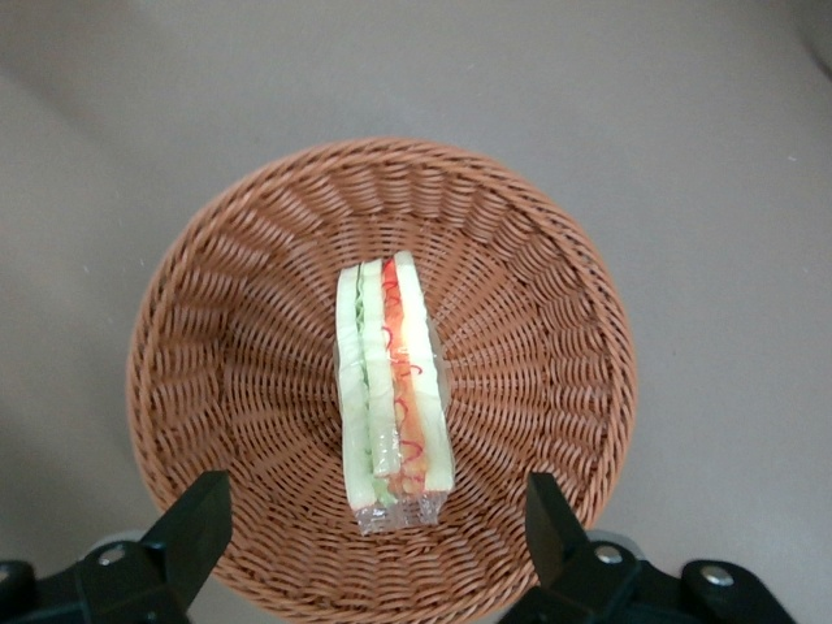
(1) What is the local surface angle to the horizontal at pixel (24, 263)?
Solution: 0°
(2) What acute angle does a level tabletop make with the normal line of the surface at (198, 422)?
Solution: 39°
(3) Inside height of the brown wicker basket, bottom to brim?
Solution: 44mm
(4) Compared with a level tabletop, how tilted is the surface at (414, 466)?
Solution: 25°
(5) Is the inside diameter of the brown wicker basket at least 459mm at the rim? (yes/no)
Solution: no
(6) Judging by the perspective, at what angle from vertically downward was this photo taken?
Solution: 5°
